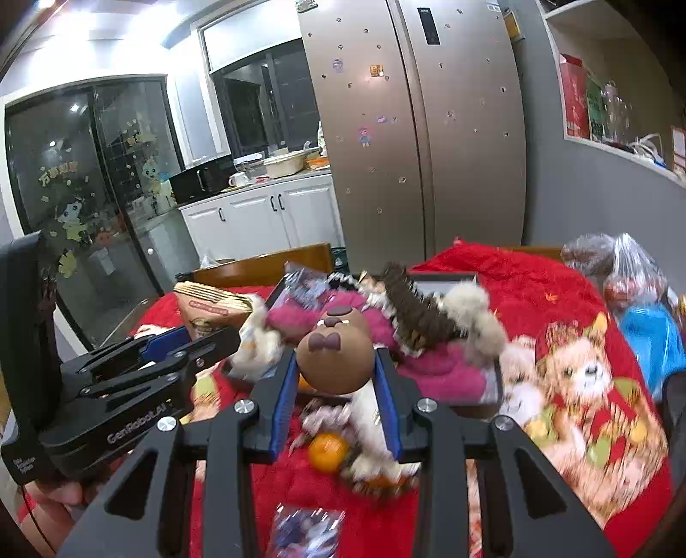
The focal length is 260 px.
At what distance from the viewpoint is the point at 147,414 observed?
80 millimetres

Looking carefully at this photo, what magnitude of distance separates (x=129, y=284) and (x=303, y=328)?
1.915 m

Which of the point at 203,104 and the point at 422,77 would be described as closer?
the point at 422,77

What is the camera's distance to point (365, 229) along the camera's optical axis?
4.013 ft

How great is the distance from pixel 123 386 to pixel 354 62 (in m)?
1.189

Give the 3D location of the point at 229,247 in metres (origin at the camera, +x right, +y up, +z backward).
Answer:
(-0.837, 0.305, -1.939)

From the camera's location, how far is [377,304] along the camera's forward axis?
29.8 cm

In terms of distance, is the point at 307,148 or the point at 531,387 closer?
the point at 531,387

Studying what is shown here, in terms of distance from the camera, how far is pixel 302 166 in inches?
66.54

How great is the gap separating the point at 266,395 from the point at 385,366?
0.049m

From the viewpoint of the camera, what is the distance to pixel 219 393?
12.08 inches

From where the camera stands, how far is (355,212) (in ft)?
3.880

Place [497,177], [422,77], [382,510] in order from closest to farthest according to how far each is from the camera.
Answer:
[382,510], [422,77], [497,177]

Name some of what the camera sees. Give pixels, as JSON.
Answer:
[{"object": "clear packet", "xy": [307, 530]}]

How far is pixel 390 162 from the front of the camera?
1.015m

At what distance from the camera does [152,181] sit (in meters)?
1.597

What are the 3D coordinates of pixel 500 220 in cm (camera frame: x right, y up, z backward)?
(76.6, 30.8, -102.5)

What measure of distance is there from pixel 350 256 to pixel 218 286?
2.552 feet
